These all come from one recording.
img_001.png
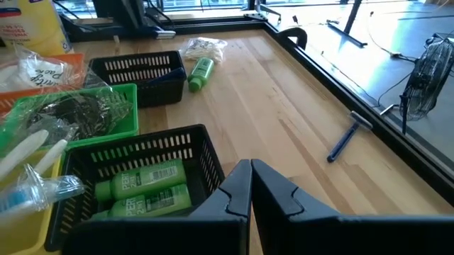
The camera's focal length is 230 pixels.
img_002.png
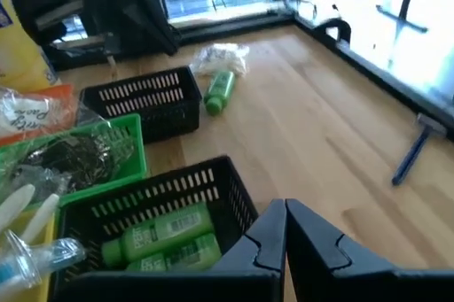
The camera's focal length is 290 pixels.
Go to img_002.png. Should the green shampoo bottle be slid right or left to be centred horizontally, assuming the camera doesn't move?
Right

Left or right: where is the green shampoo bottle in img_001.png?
Left

